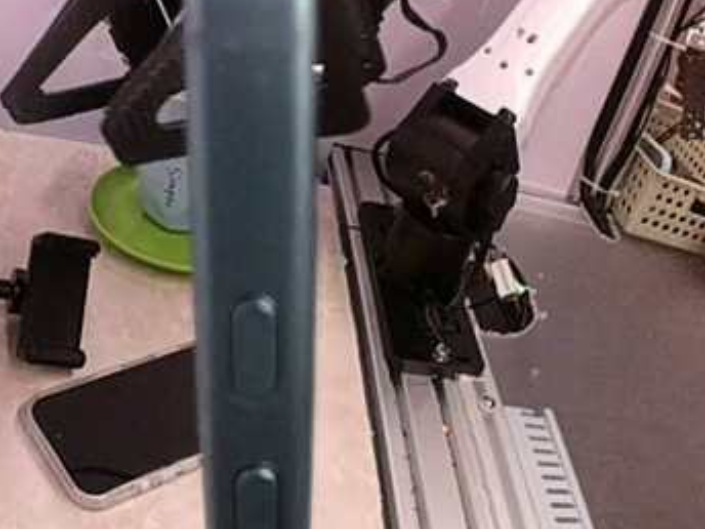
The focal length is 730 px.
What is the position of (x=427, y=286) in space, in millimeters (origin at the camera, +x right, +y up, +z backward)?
(55, -16, -527)

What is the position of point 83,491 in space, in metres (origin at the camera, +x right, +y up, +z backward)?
(-0.128, -0.110, -0.321)

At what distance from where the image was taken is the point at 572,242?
2.289ft

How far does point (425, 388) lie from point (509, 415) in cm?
6.0

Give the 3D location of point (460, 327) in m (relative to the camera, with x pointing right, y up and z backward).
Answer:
(0.078, -0.045, -0.518)

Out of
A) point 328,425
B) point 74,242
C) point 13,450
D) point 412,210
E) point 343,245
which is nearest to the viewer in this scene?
point 13,450

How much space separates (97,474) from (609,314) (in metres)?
0.453

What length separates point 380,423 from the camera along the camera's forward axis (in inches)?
17.32

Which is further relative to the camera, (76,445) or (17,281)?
(17,281)

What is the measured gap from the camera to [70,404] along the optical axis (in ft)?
1.182

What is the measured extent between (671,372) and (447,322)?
214 millimetres

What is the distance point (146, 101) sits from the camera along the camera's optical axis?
0.192 meters

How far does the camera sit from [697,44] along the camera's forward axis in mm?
783

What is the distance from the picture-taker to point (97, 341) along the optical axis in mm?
416

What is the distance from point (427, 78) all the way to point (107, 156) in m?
0.316

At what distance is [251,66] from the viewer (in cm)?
4.5

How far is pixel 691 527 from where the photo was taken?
1.407 ft

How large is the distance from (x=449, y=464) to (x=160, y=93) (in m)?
0.306

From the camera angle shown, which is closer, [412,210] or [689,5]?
[412,210]

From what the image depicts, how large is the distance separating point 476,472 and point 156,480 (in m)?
0.190

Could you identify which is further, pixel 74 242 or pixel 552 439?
pixel 552 439

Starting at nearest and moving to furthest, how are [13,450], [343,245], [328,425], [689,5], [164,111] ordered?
1. [164,111]
2. [13,450]
3. [328,425]
4. [343,245]
5. [689,5]

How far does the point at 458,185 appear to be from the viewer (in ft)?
1.507
